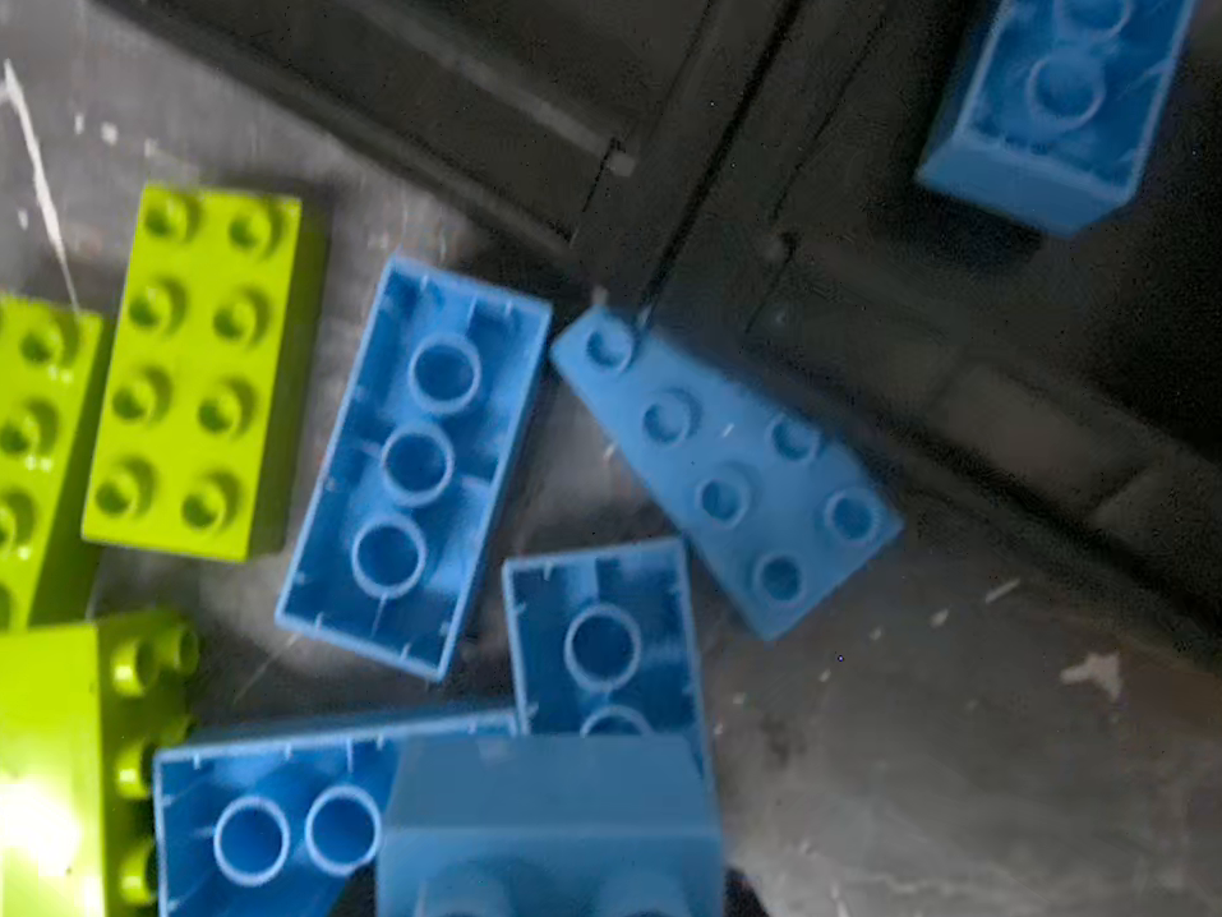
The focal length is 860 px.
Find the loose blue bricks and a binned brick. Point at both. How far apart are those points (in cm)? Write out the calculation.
Loose blue bricks: pixel (416, 465), depth ≈ 15.7 cm
Binned brick: pixel (1080, 22), depth ≈ 15.1 cm
Gap in the image plane ≈ 13.9 cm
Depth gap = 15.7 - 15.1 = 0.6 cm
Total distance = sqrt(gap in the image plane^2 + depth gap^2) = sqrt(13.9^2 + 0.6^2) = 13.9 cm
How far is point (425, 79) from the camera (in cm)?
14.1
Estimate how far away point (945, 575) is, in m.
0.167
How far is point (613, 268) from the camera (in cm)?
14.0
